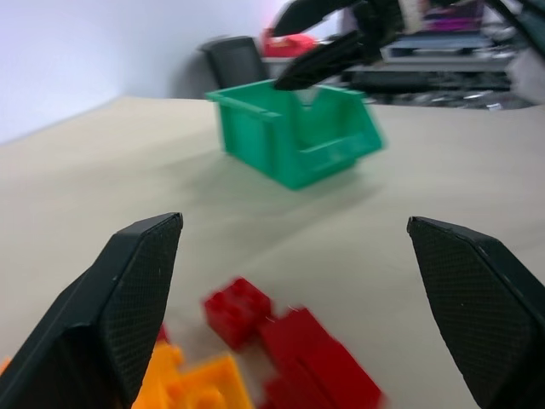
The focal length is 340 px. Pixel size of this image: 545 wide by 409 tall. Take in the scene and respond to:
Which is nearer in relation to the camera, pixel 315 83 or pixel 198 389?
pixel 198 389

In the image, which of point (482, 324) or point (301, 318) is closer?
point (482, 324)

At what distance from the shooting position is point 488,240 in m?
0.074

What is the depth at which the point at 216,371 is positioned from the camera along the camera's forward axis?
15.3cm

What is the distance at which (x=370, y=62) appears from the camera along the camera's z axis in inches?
11.25

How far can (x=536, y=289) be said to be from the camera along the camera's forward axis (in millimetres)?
63

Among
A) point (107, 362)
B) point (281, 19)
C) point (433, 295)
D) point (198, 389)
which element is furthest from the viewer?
point (281, 19)

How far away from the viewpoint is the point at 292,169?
353 millimetres

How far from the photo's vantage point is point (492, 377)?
6.6cm

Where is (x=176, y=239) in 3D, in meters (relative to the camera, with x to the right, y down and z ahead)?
(-0.028, 0.010, 0.097)

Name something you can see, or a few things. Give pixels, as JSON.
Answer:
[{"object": "teal bin", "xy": [295, 140]}]

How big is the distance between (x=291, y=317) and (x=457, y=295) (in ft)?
0.414

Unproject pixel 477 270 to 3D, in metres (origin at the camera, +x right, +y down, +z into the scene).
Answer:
(0.044, 0.014, 0.071)

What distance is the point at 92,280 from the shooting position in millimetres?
62

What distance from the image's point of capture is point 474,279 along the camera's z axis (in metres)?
0.071

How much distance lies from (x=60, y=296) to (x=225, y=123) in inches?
15.39

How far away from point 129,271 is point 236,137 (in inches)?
14.74
